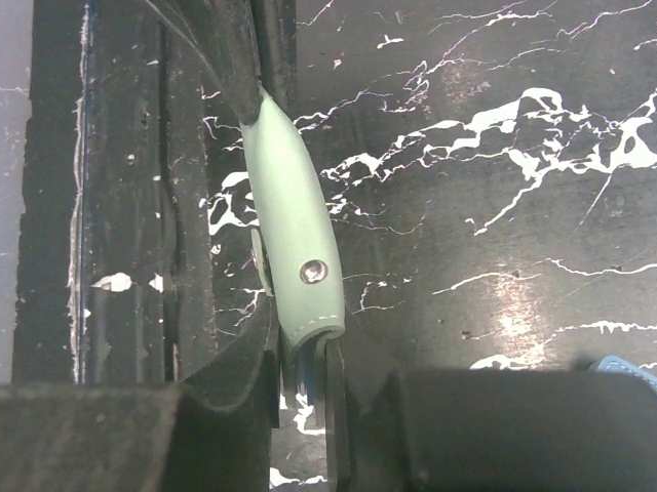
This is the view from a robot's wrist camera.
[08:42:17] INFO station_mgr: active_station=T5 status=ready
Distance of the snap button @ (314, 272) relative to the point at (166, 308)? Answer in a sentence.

A string stretched from the point at (166, 308) to the snap button @ (314, 272) would measure 8.1 inches.

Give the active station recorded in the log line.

T5

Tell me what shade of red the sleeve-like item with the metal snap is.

It's pale green, not red.

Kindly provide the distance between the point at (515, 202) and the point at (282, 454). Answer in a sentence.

A straight line from the point at (515, 202) to the point at (282, 454) would be 7.3 inches long.

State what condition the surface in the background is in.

Worn and chipped

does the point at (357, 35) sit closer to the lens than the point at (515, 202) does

no

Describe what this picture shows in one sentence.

A pale green sleeve-like item with a shiny metal snap is seen between dark gripper parts, above a worn black surface with jagged white marks.

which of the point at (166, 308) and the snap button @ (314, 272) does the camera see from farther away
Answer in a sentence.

As for the point at (166, 308) and the snap button @ (314, 272), the farther away is the point at (166, 308).

